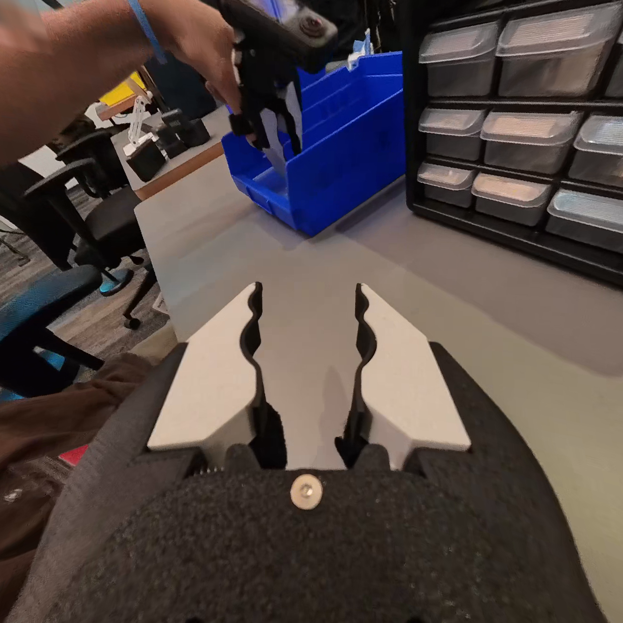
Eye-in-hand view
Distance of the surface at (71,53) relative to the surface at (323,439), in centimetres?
44cm
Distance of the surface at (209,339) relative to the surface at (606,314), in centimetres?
26cm
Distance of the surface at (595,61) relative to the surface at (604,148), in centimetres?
5cm
